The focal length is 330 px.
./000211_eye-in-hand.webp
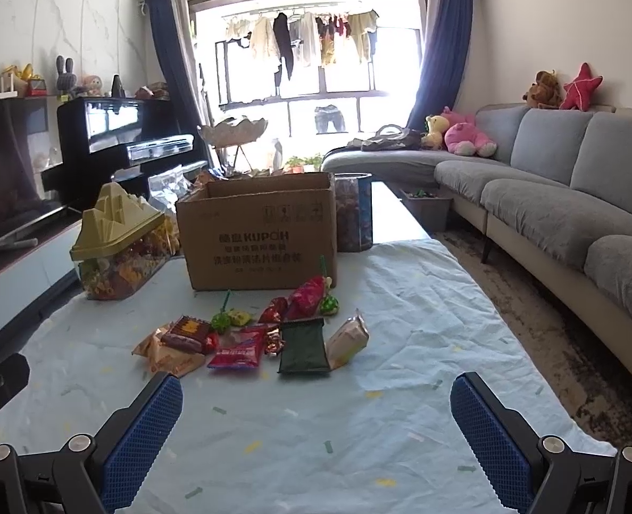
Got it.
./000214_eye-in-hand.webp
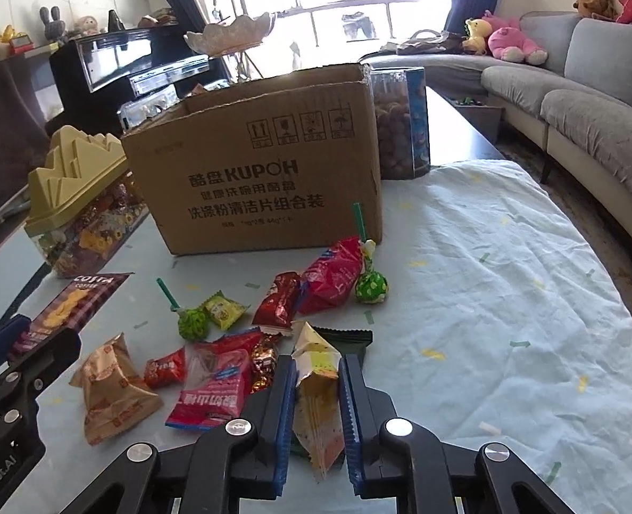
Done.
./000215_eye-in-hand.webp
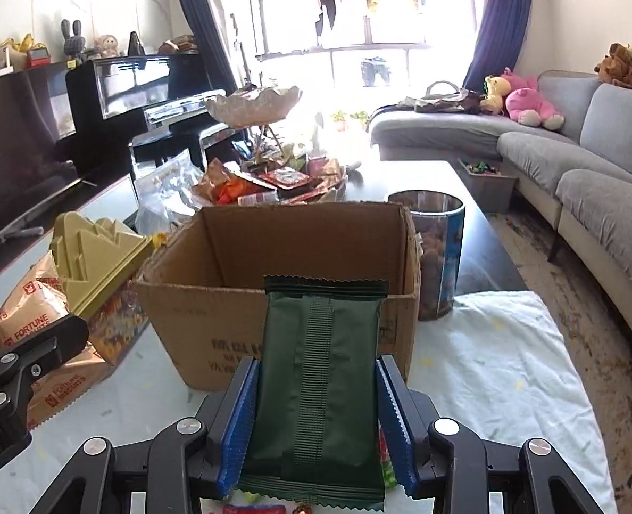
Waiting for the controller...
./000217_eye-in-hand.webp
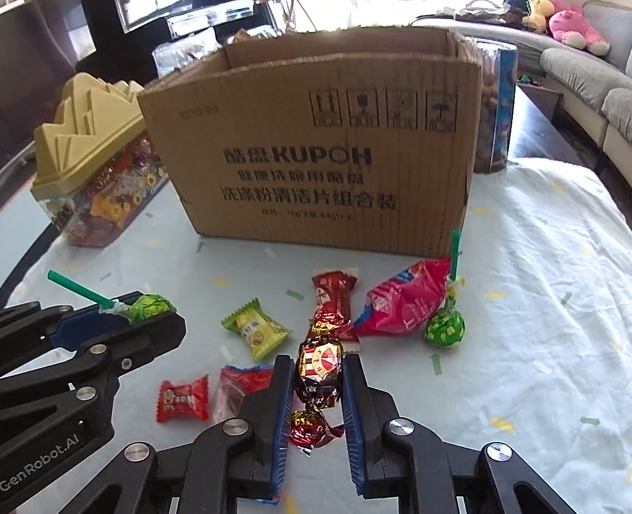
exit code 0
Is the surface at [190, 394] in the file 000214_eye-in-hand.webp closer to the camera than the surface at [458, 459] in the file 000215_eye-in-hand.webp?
Nope
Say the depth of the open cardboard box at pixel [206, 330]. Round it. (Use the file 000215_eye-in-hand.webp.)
0.26 m
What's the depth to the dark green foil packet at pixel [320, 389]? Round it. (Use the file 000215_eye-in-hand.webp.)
0.11 m
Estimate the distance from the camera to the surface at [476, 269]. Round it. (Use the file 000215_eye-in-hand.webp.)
0.47 m
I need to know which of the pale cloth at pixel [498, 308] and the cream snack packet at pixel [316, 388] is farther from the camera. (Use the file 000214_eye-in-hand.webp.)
The pale cloth
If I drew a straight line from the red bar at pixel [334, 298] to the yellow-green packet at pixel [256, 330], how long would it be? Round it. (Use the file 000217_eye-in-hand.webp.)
0.05 m
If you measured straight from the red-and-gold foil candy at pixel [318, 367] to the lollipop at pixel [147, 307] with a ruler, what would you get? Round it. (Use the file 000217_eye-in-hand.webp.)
0.09 m
